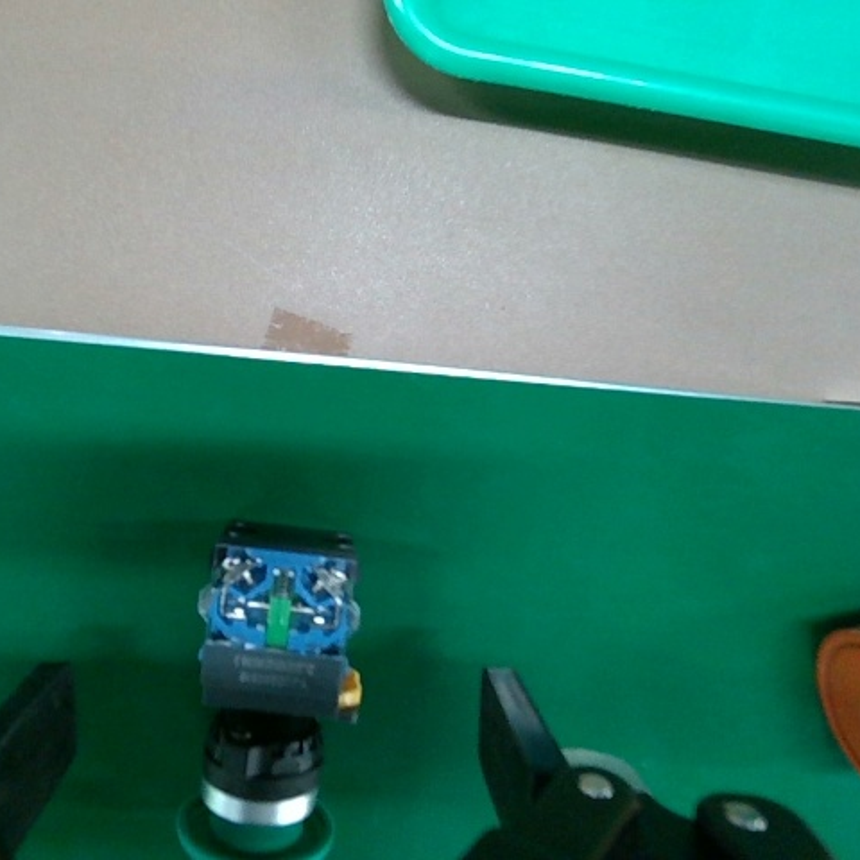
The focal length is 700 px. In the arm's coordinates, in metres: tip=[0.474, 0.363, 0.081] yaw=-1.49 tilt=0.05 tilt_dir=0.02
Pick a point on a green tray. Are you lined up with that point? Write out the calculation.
Green tray: at (792, 67)
Going straight down, the gripper lands at: (283, 685)
Error right in the picture ≈ 0.172 m
Error up in the picture ≈ 0.178 m
Picture right, in the arm's axes = (cos(yaw), sin(yaw)) = (cos(-1.49), sin(-1.49)) = (0.081, -0.997)
Picture up, in the arm's axes = (-sin(yaw), cos(yaw)) = (0.997, 0.081)
Move = error right × picture right + error up × picture up = 0.172 × (0.081, -0.997) + 0.178 × (0.997, 0.081) = (0.191, -0.157) m
Target = tip + move = (0.474, 0.363) + (0.191, -0.157) = (0.665, 0.206) m
Distance to move = √(0.191² + (-0.157)²) = 0.247 m
Lined up (within 0.02 m)? 0.247 ≥ 0.02, so no
